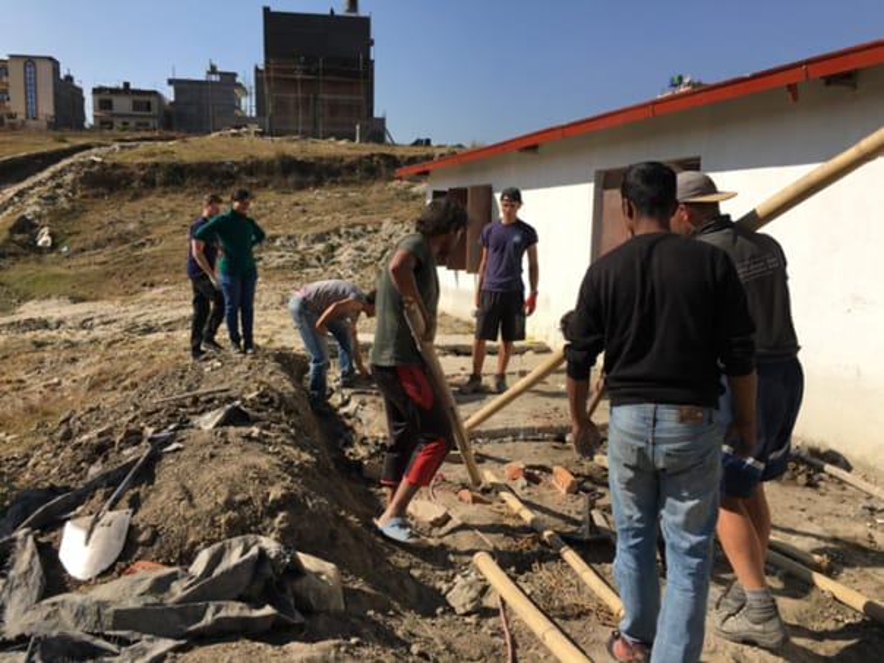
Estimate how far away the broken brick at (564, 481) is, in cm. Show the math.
Endpoints: (564, 467), (564, 494)
Actual span ≈ 18.2 cm
Span in the image = 494 - 467 = 27 px
Focal length ≈ 690 px
Distance from the camera = focal length * actual span / span in the image = 690 * 18.2 / 27 = 465.1 cm
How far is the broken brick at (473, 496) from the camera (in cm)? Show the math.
Endpoints: (457, 492), (489, 503)
Actual span ≈ 22.0 cm
Span in the image = sqrt((489 - 457)^2 + (503 - 492)^2) = 34 px
Distance from the camera = focal length * actual span / span in the image = 690 * 22.0 / 34 = 446.5 cm
